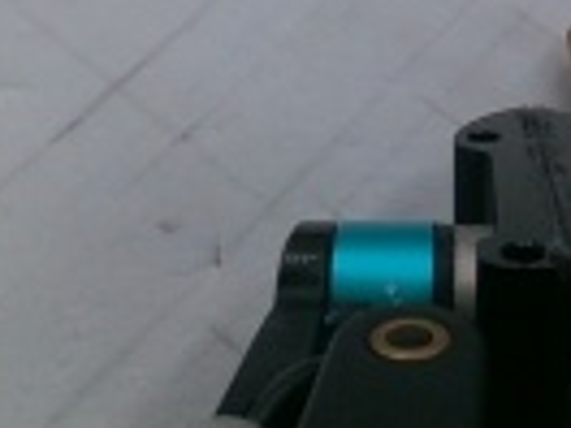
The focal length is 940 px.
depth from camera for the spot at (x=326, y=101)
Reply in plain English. The z-distance from the camera to the spot at (x=326, y=101) is 11.9 centimetres.
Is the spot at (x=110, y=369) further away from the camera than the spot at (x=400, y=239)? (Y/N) Y.
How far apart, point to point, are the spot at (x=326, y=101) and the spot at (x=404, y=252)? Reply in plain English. Straight-line distance, the spot at (x=326, y=101) to the spot at (x=404, y=252): 4.4 centimetres.
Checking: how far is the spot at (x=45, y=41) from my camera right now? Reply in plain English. The spot at (x=45, y=41) has a depth from the camera of 12.5 centimetres.
